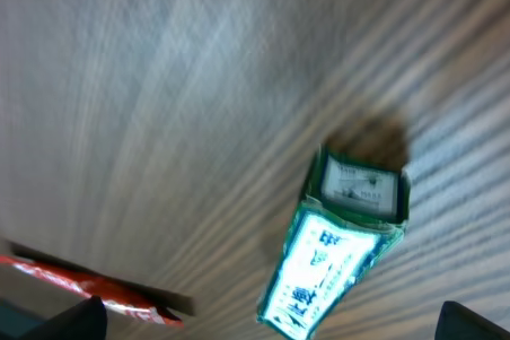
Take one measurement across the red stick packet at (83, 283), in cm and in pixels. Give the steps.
True span ≈ 13.2 cm
Edges: (22, 258), (180, 323)
Span in the image = √((180 - 22)² + (323 - 258)²) = 171 px
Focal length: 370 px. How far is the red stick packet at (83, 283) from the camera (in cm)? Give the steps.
Distance from the camera = focal length × true span / span in the image = 370 × 13.2 / 171 = 28.6 cm
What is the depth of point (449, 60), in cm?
9.4
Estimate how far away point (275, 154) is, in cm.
13.5
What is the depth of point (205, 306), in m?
0.255
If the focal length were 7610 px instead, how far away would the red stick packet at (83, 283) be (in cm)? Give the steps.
Distance from the camera = focal length × true span / span in the image = 7610 × 13.2 / 171 = 587.4 cm
